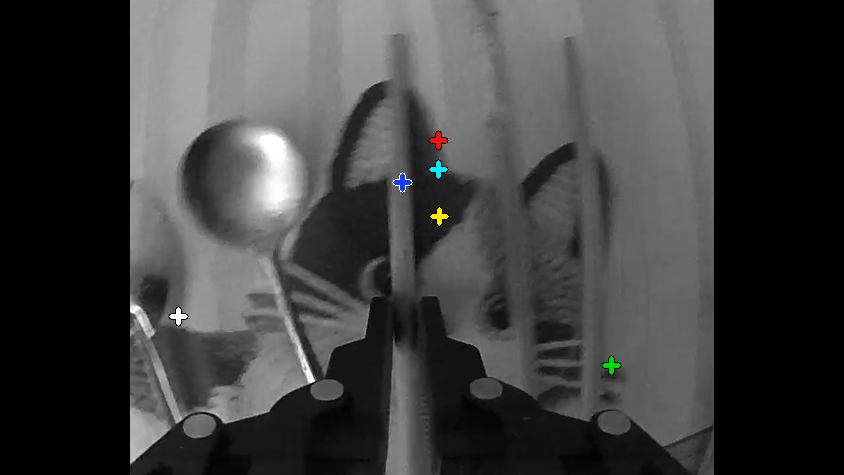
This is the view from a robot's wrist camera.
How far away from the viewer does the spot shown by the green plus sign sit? ~138 mm
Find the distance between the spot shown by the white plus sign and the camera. ~127 mm
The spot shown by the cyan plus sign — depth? ~131 mm
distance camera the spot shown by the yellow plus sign ~132 mm
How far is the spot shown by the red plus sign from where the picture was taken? ~131 mm
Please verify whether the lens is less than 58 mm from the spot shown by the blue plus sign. nope
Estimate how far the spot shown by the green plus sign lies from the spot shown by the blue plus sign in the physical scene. ~101 mm
